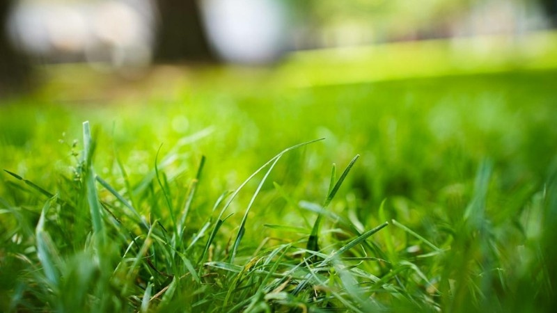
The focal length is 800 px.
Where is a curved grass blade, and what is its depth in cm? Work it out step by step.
Pixel: (243, 185)
Opposite edges: (200, 260), (315, 139)
Size in pixels = √((315 − 200)² + (260 − 139)²) = 167 px
Physical size ≈ 8.0 cm
Depth = focal length × physical size / size in pixels = 800 × 8.0 / 167 = 38.3 cm
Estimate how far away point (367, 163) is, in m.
0.433
